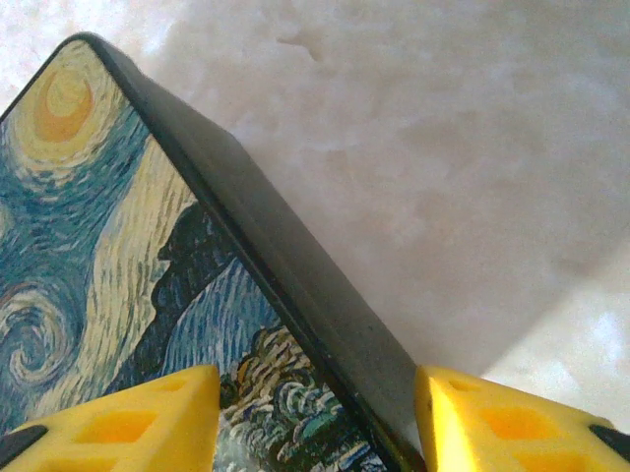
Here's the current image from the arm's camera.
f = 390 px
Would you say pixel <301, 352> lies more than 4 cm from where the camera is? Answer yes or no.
yes
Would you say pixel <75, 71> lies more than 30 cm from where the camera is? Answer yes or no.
no
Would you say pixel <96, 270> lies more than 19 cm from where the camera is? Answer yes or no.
no
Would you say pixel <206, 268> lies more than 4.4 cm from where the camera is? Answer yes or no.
yes
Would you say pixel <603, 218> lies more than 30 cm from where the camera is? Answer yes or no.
no
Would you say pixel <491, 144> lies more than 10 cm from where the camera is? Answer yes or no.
yes
